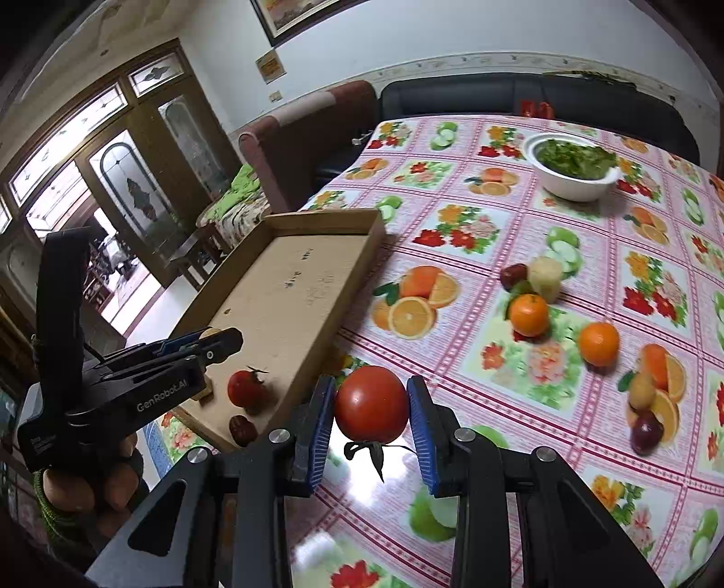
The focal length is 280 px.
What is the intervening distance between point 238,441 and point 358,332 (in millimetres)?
149

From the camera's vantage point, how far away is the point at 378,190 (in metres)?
0.427

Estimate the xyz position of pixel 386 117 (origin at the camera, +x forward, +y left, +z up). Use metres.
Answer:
(1.380, -0.100, 1.163)

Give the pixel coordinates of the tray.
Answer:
(289,290)

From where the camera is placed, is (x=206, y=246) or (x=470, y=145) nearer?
(x=470, y=145)

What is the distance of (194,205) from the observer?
2549 millimetres

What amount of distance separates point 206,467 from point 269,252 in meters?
0.379

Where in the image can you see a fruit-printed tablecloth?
[452,226]

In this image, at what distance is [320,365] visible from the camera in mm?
241

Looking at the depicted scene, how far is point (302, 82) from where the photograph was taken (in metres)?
1.677

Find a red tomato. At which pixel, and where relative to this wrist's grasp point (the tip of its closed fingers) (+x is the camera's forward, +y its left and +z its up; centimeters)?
[370, 404], offset (-2.6, 0.1, 0.1)

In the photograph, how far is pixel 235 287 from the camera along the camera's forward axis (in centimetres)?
36.4

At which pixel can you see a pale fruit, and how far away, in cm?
[545, 276], 20.0 cm

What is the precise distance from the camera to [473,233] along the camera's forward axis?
11.79 inches

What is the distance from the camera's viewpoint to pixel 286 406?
19.7 centimetres

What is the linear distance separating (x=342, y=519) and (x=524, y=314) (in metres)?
0.201

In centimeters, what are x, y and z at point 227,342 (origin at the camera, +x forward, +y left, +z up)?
(18.7, 10.5, -2.3)

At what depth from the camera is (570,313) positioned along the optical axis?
20.0 cm

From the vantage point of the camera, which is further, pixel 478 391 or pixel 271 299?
pixel 271 299

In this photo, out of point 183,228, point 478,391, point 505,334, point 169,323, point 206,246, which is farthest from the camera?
point 183,228

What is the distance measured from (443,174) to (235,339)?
0.392m
